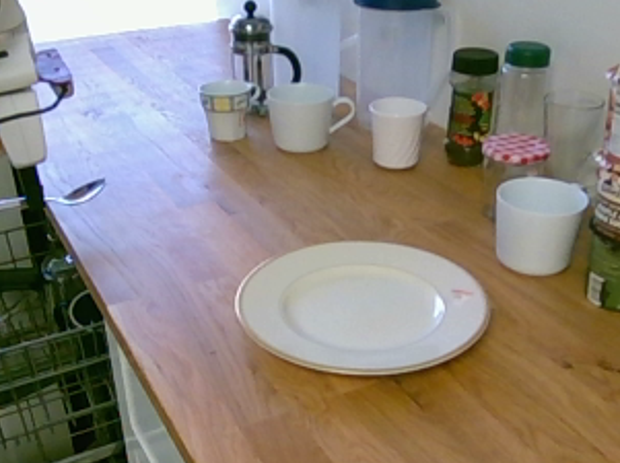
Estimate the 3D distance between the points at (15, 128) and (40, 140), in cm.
2.7
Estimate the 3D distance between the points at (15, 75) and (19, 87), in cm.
1.3
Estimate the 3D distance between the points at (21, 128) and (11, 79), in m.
0.049
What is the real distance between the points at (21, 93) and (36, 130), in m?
0.039
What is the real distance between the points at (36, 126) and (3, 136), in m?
0.034
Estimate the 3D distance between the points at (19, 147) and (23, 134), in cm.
1.4
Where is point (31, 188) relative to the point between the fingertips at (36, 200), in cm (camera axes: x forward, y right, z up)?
-2.5, 0.4, 1.1
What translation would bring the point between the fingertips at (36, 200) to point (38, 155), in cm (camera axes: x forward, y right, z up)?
-13.4, 5.1, 2.8
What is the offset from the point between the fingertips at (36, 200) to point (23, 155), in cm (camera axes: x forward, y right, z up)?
-14.1, 3.8, 2.7
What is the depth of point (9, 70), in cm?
80.1
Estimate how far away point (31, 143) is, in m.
0.833
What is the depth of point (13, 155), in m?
0.831
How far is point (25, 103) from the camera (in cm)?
81.6
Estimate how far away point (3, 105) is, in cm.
80.8
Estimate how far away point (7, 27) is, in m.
0.816
